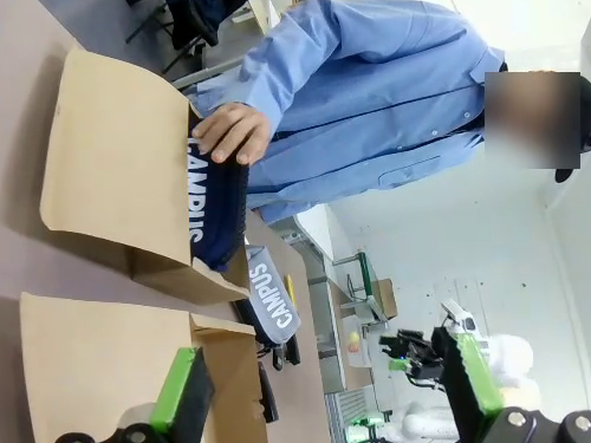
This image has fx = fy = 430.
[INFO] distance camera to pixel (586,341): 3.153 m
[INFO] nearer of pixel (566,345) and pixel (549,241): pixel (566,345)
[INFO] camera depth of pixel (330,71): 0.776 m
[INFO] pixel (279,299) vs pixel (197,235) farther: pixel (279,299)
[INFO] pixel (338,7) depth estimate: 0.655 m
